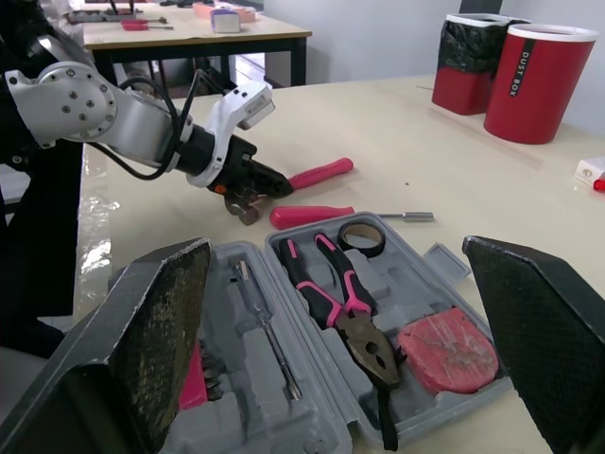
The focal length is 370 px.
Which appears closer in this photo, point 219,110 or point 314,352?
point 314,352

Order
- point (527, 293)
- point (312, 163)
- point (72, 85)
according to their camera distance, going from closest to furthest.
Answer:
point (527, 293)
point (72, 85)
point (312, 163)

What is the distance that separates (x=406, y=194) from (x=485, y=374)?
9.50 inches

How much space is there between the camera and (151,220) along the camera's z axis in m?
0.39

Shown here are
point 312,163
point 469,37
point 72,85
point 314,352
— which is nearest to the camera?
point 314,352

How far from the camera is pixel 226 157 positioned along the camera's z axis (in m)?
0.36

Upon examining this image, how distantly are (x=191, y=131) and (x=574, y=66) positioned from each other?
495 millimetres

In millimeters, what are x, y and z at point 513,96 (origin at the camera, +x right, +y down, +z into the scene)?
(309, -190, 534)

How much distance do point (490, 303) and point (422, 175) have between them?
410mm

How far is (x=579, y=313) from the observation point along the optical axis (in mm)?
60

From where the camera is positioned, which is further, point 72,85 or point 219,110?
point 219,110

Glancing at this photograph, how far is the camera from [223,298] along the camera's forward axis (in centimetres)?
29.3

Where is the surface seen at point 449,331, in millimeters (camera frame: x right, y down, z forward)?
(102, 73, 255)

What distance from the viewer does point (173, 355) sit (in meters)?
0.07

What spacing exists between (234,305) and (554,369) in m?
0.24

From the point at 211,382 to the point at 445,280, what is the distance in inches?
7.56

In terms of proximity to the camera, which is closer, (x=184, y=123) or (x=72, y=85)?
(x=72, y=85)

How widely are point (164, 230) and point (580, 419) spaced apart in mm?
365

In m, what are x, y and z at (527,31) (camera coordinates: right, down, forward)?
(0.303, -0.263, 0.491)

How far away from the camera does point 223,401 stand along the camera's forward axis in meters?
0.22

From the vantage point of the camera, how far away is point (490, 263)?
0.09 m

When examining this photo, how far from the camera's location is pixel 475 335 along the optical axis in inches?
9.94

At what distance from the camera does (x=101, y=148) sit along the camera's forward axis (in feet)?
1.19
